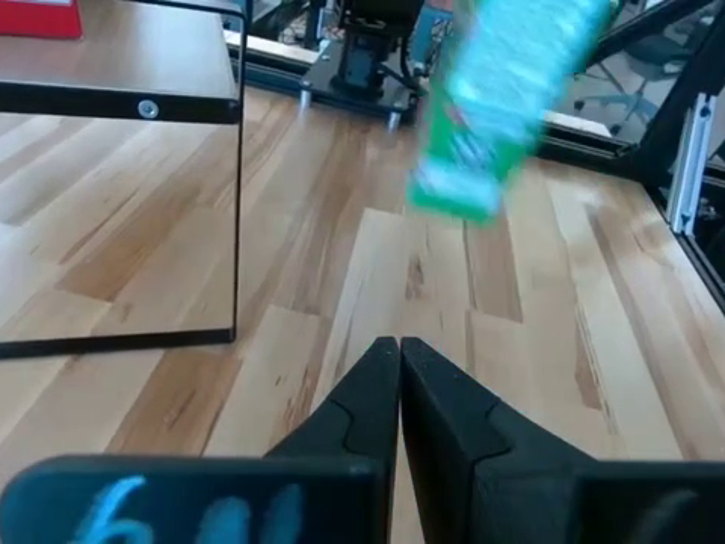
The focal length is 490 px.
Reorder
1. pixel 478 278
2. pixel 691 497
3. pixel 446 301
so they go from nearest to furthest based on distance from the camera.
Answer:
1. pixel 691 497
2. pixel 446 301
3. pixel 478 278

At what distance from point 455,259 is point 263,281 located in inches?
6.18

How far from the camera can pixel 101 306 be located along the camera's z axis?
0.29 meters

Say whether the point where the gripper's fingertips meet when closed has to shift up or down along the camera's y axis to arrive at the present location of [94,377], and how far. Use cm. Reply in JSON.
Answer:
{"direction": "down", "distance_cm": 3.5}

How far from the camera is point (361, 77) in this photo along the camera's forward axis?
22.36 inches

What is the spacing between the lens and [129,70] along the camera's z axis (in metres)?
0.20

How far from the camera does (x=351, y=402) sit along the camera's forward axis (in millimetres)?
73

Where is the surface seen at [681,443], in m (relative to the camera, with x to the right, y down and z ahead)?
(0.195, 0.105, 0.296)

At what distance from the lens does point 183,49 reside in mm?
228

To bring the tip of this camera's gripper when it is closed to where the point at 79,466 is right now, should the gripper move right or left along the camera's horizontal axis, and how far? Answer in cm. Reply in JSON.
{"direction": "left", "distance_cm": 3.0}

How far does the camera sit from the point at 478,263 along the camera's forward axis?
40.0 centimetres

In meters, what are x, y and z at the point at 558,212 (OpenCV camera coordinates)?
(0.197, -0.060, 0.493)

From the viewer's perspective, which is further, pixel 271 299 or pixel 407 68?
pixel 407 68

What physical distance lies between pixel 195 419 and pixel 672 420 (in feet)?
0.95

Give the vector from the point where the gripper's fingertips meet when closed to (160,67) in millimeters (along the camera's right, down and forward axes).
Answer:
(-95, -107, 97)

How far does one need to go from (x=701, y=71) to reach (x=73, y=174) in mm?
615

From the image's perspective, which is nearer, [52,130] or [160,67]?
[160,67]

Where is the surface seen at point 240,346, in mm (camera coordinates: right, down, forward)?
(-72, 44, 288)

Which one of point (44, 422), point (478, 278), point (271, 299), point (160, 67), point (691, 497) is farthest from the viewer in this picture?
point (478, 278)

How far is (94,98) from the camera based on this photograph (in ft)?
0.60

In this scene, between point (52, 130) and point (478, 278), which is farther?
point (52, 130)

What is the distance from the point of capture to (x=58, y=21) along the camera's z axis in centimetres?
20.4

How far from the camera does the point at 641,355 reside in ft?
1.15

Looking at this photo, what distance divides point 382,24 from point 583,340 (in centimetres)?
39.2

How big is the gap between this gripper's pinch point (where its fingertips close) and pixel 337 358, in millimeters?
191

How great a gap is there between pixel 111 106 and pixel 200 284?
15.4 cm

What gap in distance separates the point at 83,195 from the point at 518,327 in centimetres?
33.8
